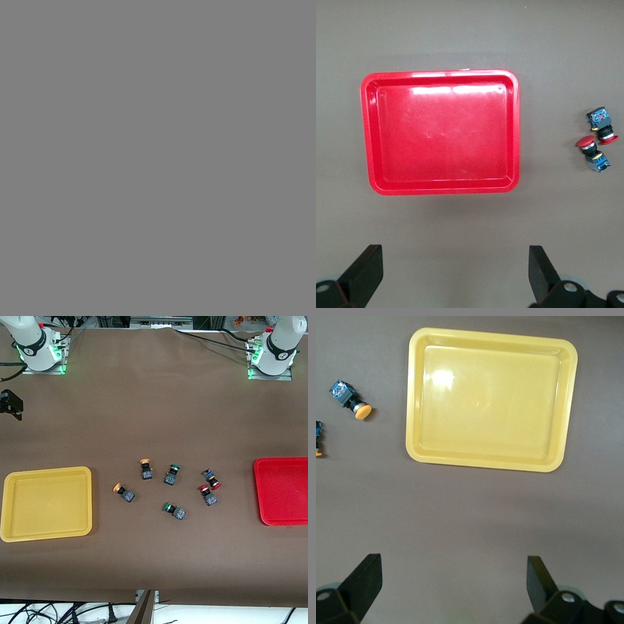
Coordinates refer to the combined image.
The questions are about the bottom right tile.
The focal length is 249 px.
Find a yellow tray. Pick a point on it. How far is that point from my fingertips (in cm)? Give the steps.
Where the fingertips would meet: pixel (456, 561), depth ≈ 16.4 cm
Yellow tray: pixel (490, 399), depth ≈ 52.8 cm
Ahead = object depth − fingertip depth = 52.8 − 16.4 = 36.4 cm
Right of the fingertips ≈ 4.9 cm
Down from the fingertips ≈ -21.1 cm
Total distance = √(ahead² + right² + down²) = √(36.4² + 4.9² + (-21.1)²) = 42.4 cm
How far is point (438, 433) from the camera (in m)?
0.542
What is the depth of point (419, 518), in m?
0.578
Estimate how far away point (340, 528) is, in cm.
58.4
